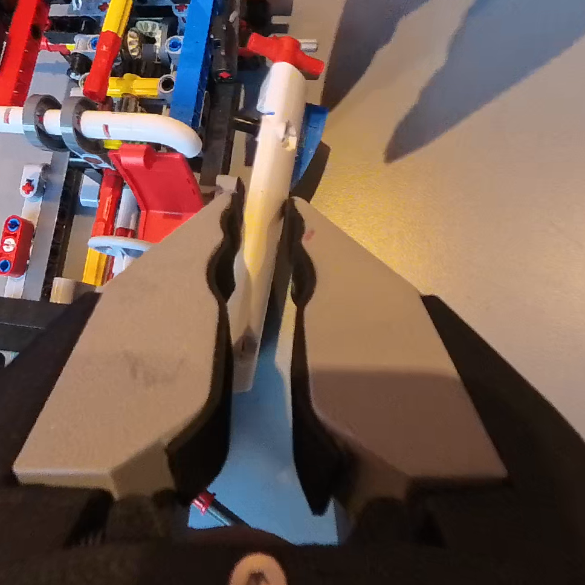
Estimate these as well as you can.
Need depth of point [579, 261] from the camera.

0.178 m

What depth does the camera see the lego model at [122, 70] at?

0.172 m

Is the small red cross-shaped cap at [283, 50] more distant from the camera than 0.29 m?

No

